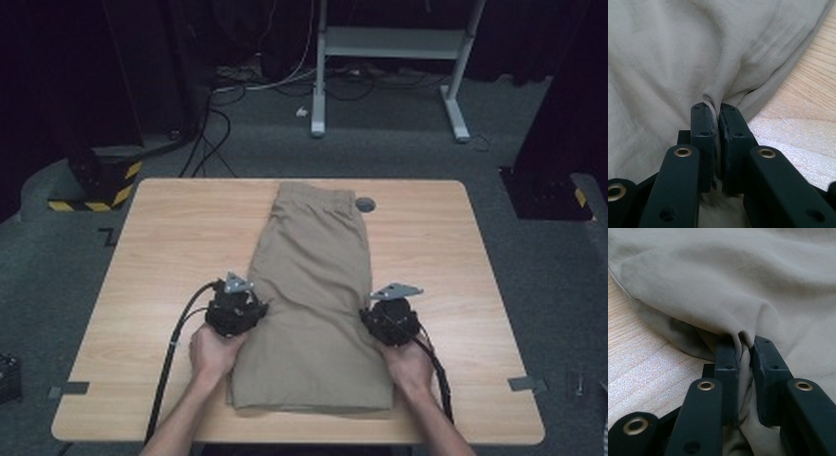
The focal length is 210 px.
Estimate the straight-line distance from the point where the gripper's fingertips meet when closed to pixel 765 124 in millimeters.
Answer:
29

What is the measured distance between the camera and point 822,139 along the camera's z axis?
4.67 inches

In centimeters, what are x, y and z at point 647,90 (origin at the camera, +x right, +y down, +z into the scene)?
(-3.8, -1.2, 10.1)

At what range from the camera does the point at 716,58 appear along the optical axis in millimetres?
111

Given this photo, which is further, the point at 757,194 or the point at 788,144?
the point at 788,144

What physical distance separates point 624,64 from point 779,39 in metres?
0.091

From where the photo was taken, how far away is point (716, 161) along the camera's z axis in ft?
0.283

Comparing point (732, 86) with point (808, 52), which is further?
point (808, 52)

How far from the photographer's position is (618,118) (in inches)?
3.69

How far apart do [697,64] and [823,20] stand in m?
0.104

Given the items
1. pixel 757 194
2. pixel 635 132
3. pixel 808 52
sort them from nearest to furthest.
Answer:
pixel 757 194 < pixel 635 132 < pixel 808 52

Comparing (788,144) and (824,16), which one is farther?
(824,16)

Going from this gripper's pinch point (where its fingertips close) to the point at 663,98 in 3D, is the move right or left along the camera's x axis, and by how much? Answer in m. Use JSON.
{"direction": "left", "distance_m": 0.023}

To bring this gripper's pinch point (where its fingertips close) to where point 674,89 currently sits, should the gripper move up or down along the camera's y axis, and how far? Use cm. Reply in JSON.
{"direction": "up", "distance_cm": 1.8}

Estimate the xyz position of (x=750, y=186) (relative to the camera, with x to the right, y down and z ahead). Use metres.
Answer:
(0.009, 0.024, 0.070)

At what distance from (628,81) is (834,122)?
0.116 meters

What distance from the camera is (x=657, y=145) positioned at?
9.2 centimetres

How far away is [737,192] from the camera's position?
79 millimetres

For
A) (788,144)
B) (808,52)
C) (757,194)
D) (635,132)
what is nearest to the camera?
(757,194)

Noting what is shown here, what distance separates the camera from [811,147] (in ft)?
0.380

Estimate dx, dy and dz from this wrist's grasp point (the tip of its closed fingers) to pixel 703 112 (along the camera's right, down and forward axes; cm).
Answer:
(-0.3, -0.7, -2.2)

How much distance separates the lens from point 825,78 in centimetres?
13.6

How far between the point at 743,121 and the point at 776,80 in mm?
40

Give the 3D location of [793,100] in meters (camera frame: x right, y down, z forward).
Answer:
(0.042, -0.008, 0.128)

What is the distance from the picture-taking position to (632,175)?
8.8 centimetres

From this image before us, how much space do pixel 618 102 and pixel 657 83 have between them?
2.1cm

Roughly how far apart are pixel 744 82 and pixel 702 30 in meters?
0.045
